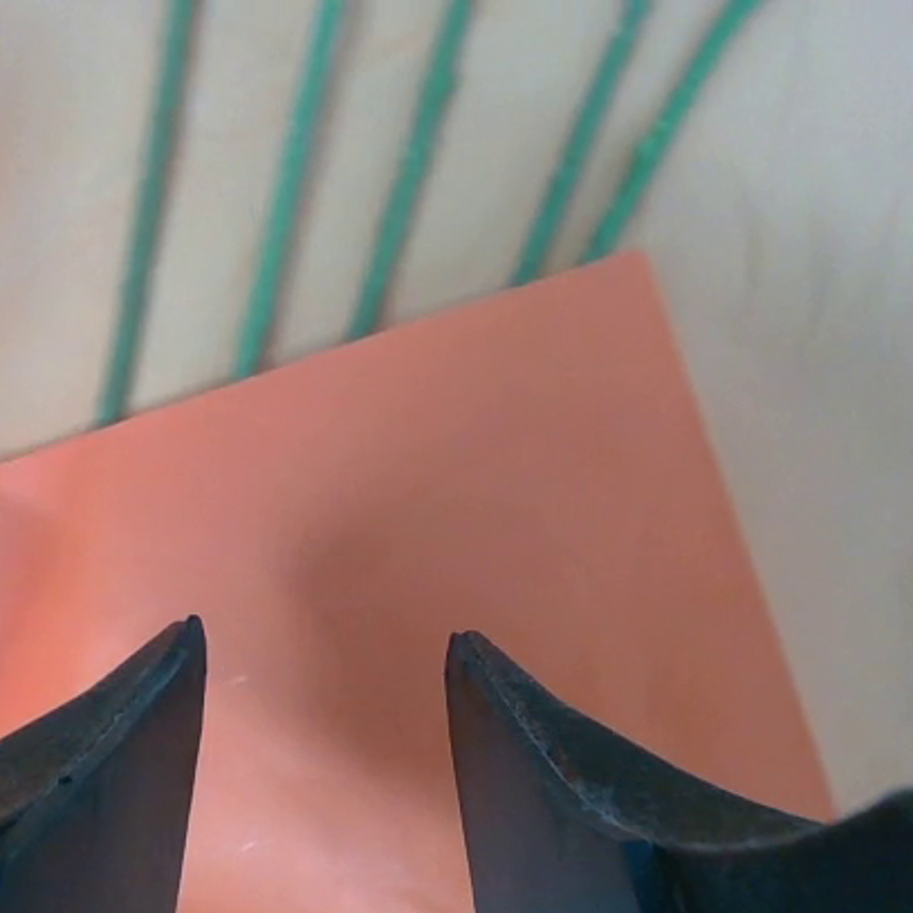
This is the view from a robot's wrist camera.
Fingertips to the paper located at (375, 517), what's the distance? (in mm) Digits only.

47

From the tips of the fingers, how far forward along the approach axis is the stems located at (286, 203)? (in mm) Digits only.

90

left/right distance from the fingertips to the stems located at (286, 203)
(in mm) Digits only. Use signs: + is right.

-9

